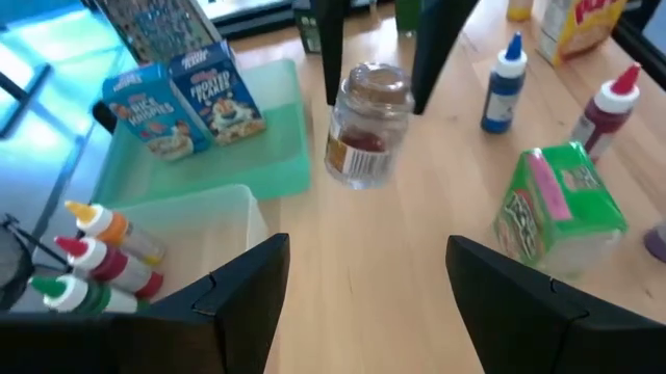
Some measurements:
**Question:** Pick the one closer to the gripper's fingertips: the cork stopper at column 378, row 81 or the red-capped bottle at column 609, row 108?
**Answer:** the cork stopper

**Question:** with the red-capped bottle at column 609, row 108 as reference, is the orange-capped bottle at column 105, row 224 up or down in the image
**Answer:** down

**Question:** Which side of the frame must the orange-capped bottle at column 105, row 224 be shifted toward so it is in line with the gripper?
**Answer:** right

**Question:** The orange-capped bottle at column 105, row 224 is the target. Does the cork stopper need to go farther from the camera or closer to it to reach it? Answer with one word.
**Answer:** farther

